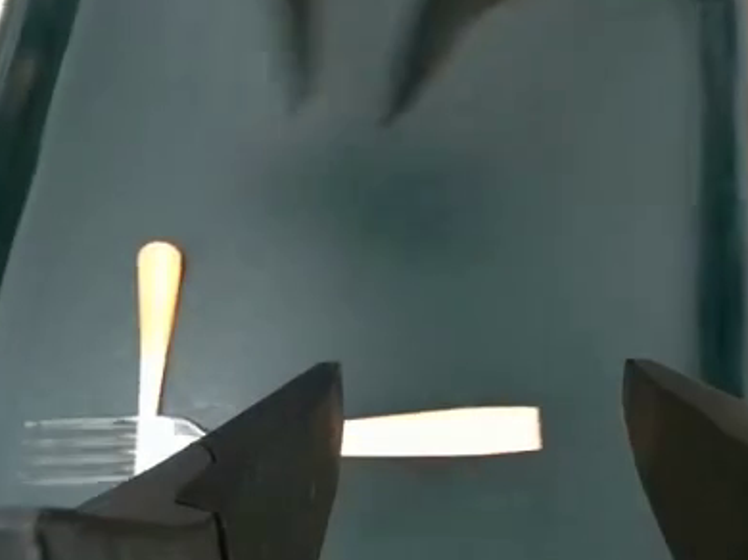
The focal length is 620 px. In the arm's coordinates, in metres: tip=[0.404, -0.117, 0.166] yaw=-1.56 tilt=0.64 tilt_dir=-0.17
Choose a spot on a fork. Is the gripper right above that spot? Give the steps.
Fork: at (440, 432)
Where the gripper would land: (402, 429)
Offset right in the picture ≈ 0.016 m
Offset up in the picture ≈ -0.001 m
Picture right, in the arm's axes = (cos(yaw), sin(yaw)) = (cos(-1.56), sin(-1.56)) = (0.011, -1.000)
Picture up, in the arm's axes = (-sin(yaw), cos(yaw)) = (1.000, 0.011)
Move = offset right × picture right + offset up × picture up = 0.016 × (0.011, -1.000) + (-0.001) × (1.000, 0.011) = (-0.001, -0.016) m
Goal = tip + move = (0.404, -0.117) + (-0.001, -0.016) = (0.403, -0.133) m
Distance to move = √((-0.001)² + (-0.016)²) = 0.016 m
Lined up (within 0.02 m)? 0.016 < 0.02, so yes
